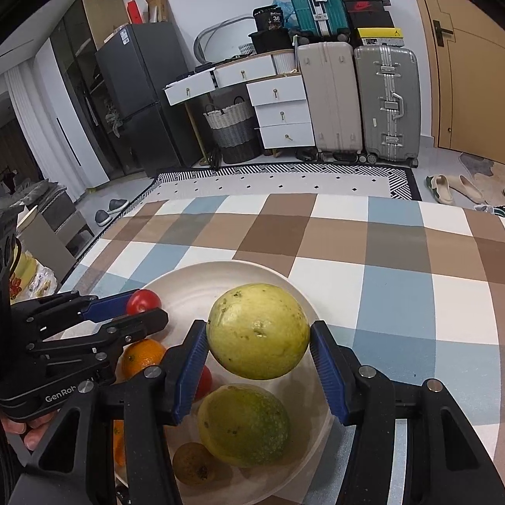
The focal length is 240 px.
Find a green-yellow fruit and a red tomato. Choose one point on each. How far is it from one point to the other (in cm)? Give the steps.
Green-yellow fruit: at (257, 326), depth ≈ 10.3 cm
Red tomato: at (143, 300), depth ≈ 17.0 cm
Offset in the image plane ≈ 9.1 cm
Depth offset = 17.0 − 10.3 = 6.7 cm
Total distance = √(offset in the image plane² + depth offset²) = √(9.1² + 6.7²) = 11.3 cm
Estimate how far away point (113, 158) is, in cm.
217.9
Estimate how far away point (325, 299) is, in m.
0.186
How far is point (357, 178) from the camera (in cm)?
116.4
